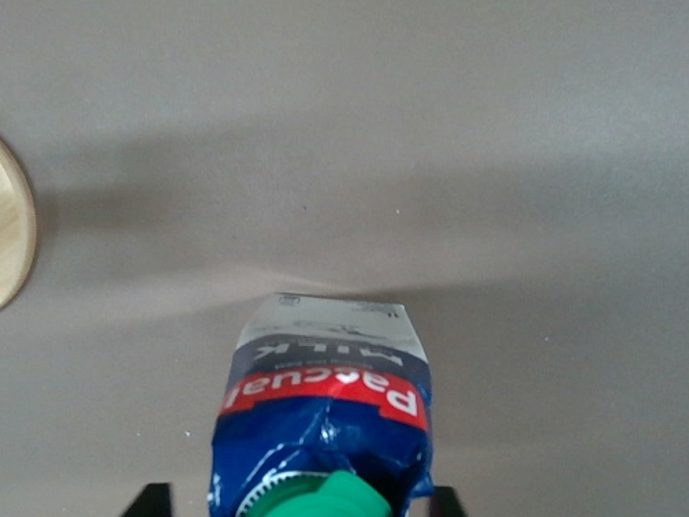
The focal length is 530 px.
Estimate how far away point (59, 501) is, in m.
0.33
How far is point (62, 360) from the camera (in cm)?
30.5
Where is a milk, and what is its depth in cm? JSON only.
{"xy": [326, 401], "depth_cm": 12.4}
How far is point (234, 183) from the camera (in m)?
0.28
